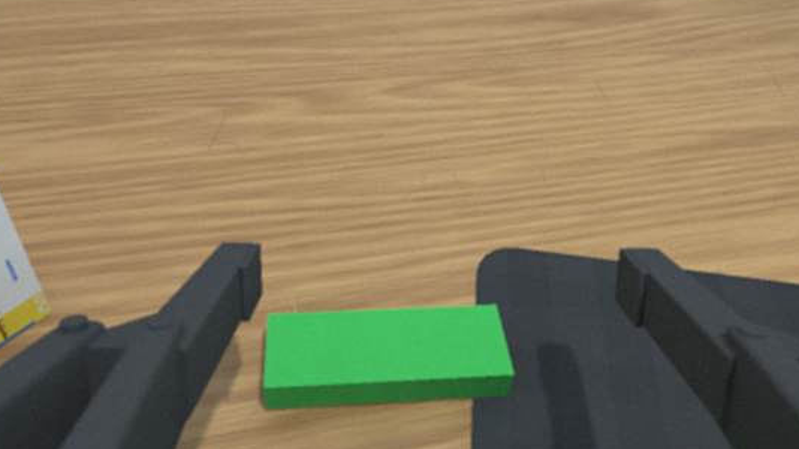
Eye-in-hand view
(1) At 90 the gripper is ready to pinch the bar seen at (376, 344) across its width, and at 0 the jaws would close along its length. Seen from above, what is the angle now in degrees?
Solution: 6°
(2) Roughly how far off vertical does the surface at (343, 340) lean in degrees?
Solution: 90°
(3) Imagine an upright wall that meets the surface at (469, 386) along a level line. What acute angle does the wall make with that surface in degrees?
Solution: 0°
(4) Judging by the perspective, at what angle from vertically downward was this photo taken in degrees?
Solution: 45°
